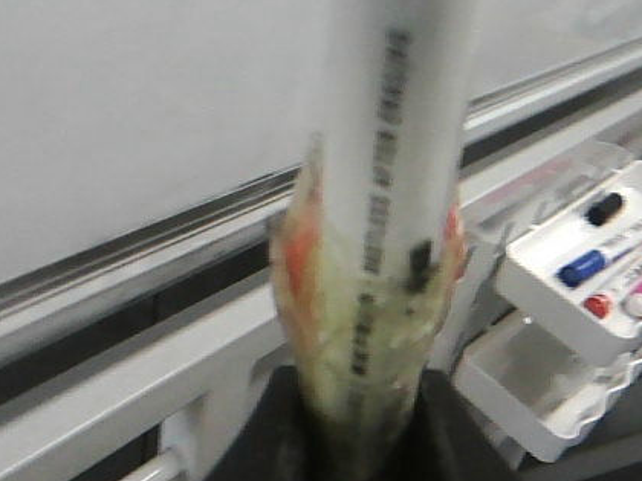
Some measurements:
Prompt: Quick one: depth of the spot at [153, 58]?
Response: about 6.2 inches

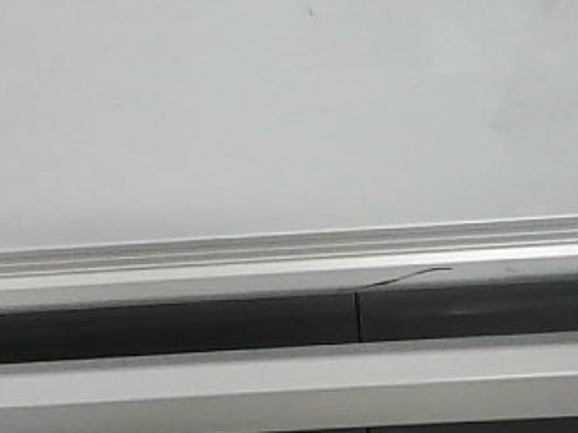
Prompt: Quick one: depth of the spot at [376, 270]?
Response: about 10.1 inches

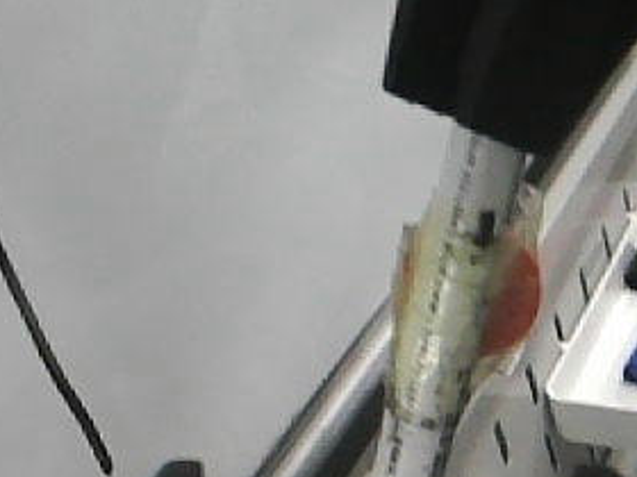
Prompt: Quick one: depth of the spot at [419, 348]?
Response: about 8.2 inches

